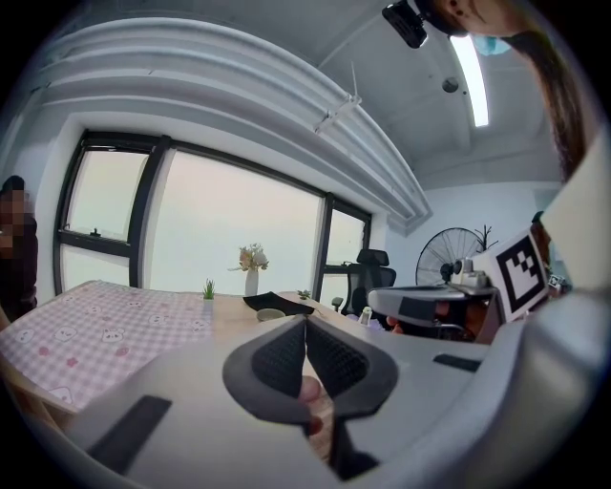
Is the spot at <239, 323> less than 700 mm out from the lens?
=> Yes
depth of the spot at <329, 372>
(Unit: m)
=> 0.071 m
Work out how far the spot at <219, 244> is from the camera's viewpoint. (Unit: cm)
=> 109.0 cm
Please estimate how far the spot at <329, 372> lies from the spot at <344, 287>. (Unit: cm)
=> 194.5 cm
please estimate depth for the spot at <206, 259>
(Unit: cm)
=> 103.9 cm
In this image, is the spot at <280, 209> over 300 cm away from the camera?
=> No
